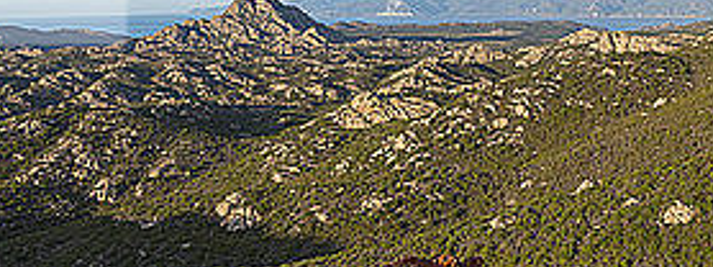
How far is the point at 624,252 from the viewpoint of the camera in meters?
66.6

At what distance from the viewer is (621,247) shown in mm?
67640

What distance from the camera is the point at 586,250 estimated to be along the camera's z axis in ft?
227

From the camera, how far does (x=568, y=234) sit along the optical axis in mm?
73461

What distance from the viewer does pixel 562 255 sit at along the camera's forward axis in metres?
69.4

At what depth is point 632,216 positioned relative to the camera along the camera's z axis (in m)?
72.6

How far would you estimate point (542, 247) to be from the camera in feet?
239

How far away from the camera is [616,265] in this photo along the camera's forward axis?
210 feet
